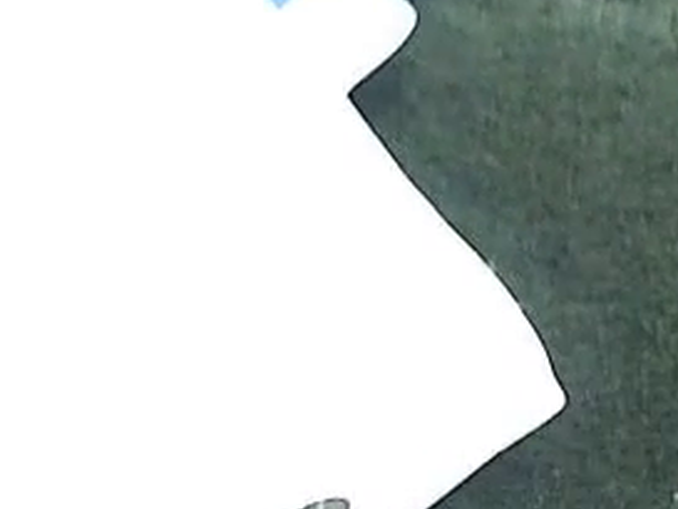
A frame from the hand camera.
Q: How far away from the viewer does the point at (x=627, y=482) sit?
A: I'd say 17.8 centimetres.
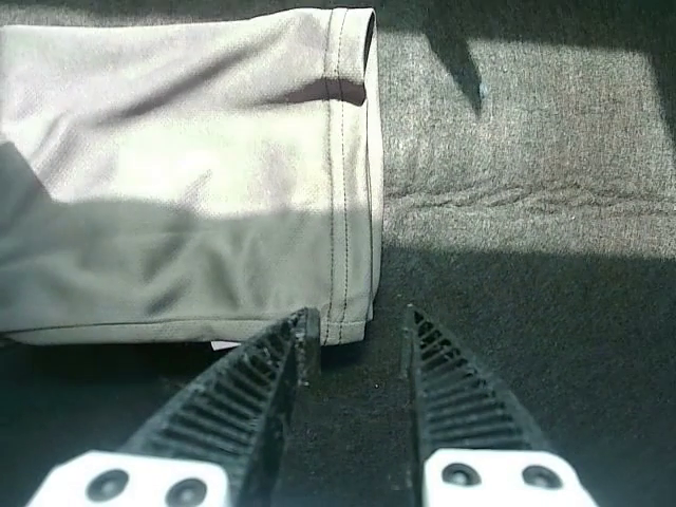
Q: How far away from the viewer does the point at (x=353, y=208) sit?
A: I'd say 24.2 centimetres.
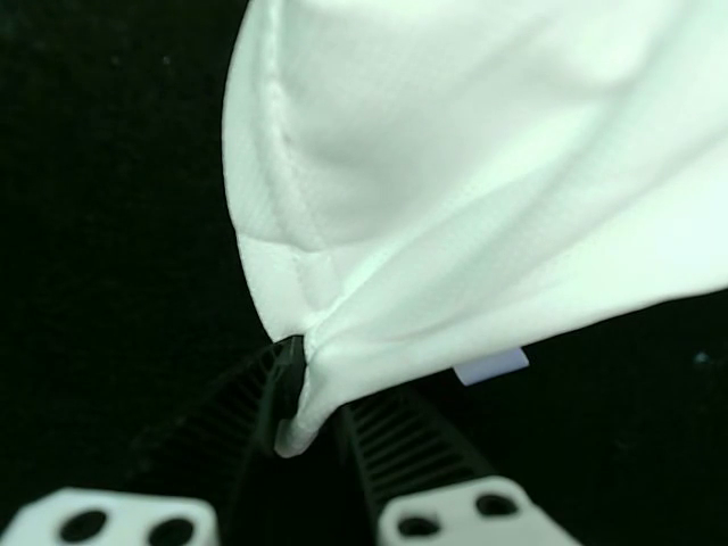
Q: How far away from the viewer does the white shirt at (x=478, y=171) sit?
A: I'd say 12.7 centimetres.
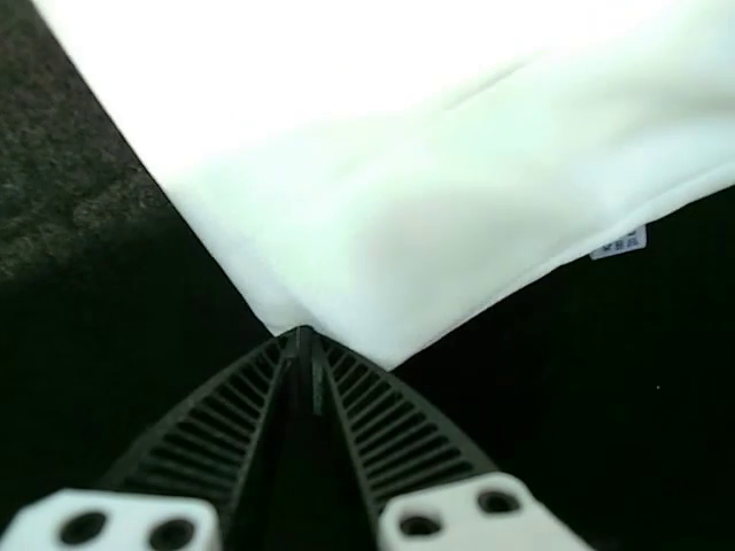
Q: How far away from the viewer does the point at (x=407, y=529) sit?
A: I'd say 7.5 centimetres.
